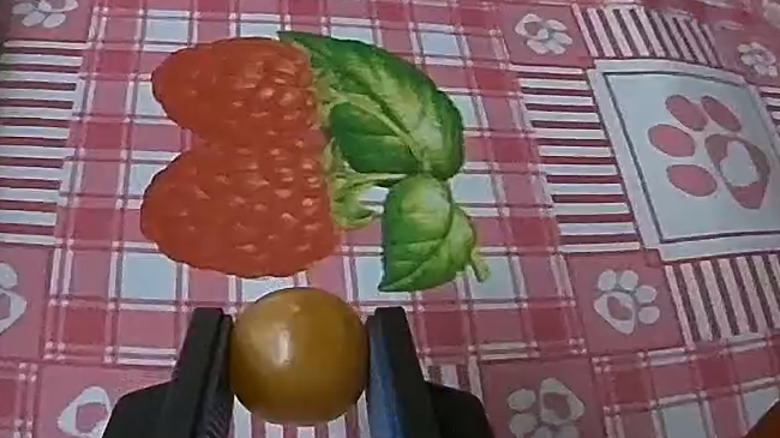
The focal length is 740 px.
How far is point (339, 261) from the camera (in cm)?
17.2
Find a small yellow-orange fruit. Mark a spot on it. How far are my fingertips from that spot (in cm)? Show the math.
Where the fingertips would meet: pixel (299, 333), depth ~ 13.1 cm
Small yellow-orange fruit: pixel (300, 353), depth ~ 10.9 cm
Ahead = object depth - fingertip depth = 10.9 - 13.1 = -2.2 cm
Right of the fingertips ~ 0.0 cm
Down from the fingertips ~ -0.3 cm
Distance = sqrt(ahead**2 + right**2 + down**2) = sqrt((-2.2)**2 + 0.0**2 + (-0.3)**2) = 2.2 cm
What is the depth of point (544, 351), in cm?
16.3
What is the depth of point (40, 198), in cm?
17.0
